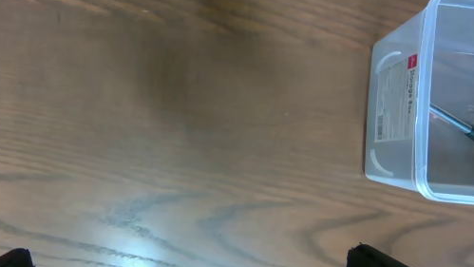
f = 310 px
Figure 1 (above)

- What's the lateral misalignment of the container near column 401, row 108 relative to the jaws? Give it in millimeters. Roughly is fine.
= right: 193
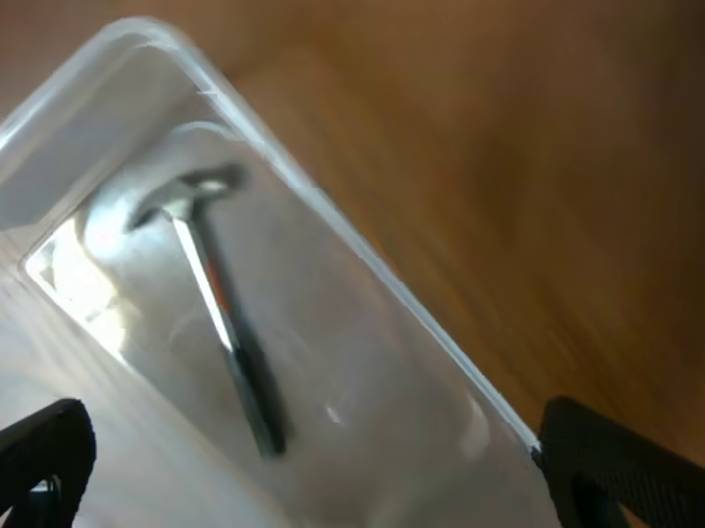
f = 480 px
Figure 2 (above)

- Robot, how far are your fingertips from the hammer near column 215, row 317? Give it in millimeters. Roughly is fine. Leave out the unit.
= 218
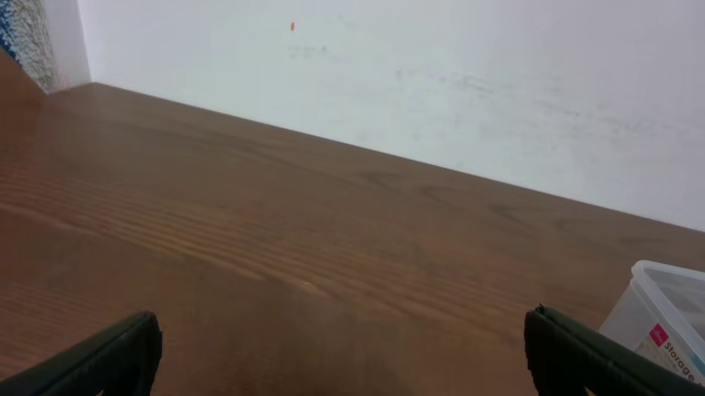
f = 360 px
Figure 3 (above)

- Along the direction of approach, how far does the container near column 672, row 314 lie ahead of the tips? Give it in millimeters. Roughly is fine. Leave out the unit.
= 113
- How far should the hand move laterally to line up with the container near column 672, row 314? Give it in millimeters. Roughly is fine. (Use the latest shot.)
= right: 219
